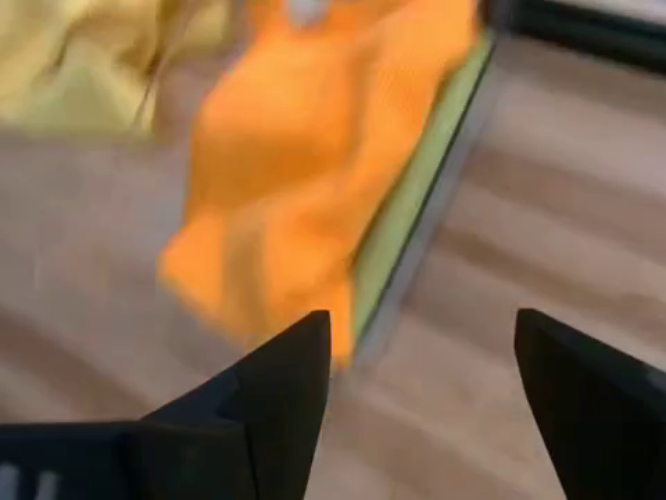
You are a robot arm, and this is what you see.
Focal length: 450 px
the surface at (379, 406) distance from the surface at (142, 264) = 205mm
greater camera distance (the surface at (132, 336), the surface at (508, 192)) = The surface at (132, 336)
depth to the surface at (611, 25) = 241mm
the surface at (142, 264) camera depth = 352mm
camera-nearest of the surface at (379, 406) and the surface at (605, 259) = The surface at (605, 259)
